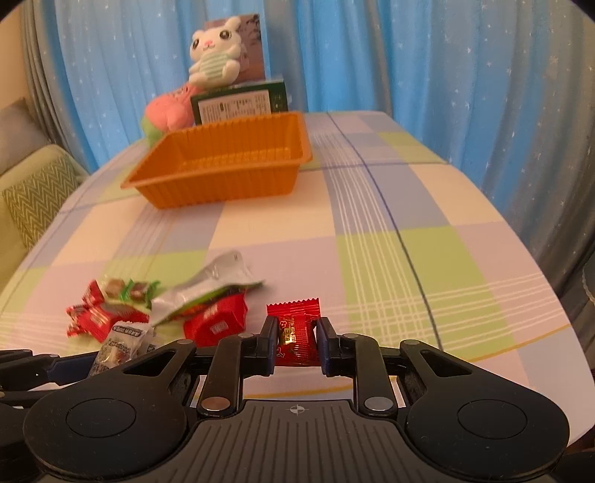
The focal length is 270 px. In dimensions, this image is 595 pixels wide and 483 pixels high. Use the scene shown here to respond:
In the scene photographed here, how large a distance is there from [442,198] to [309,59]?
2.117 ft

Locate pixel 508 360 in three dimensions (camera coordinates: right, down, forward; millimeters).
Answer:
(178, 88, 171)

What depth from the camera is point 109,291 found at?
0.257m

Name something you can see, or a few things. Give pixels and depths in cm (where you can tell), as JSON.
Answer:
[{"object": "checked cloth", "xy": [409, 260], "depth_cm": 27.1}, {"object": "white plush", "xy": [214, 52], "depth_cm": 46.1}, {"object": "small red candy", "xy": [296, 333], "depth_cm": 13.6}, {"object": "green sofa cushion", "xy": [34, 193]}]

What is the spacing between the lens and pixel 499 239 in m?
0.279

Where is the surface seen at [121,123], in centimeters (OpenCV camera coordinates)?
(-82.4, -62.5, 100.6)

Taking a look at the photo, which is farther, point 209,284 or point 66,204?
point 66,204

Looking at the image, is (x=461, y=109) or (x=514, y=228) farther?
(x=514, y=228)

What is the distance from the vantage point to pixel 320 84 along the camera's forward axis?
77.4 centimetres

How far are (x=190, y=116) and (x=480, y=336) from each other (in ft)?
2.353

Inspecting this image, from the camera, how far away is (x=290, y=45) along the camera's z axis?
0.621m

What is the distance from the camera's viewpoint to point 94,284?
252 millimetres

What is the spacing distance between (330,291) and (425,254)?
11.4cm

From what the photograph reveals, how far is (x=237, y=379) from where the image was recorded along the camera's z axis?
0.068 m

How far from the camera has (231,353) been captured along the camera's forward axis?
0.266 ft

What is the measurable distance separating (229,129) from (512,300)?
509mm

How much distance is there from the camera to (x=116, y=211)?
1.340 feet

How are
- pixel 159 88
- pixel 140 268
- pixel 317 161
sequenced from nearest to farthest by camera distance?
pixel 140 268, pixel 317 161, pixel 159 88
